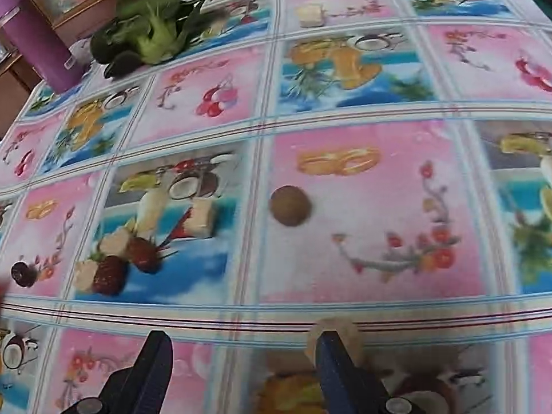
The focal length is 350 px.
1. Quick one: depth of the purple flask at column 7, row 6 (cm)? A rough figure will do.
33 centimetres.
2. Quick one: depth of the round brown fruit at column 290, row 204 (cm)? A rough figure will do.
19 centimetres.
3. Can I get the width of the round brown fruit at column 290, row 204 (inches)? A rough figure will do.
1 inch.
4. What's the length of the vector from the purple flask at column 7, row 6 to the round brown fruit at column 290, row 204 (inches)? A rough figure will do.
20 inches.
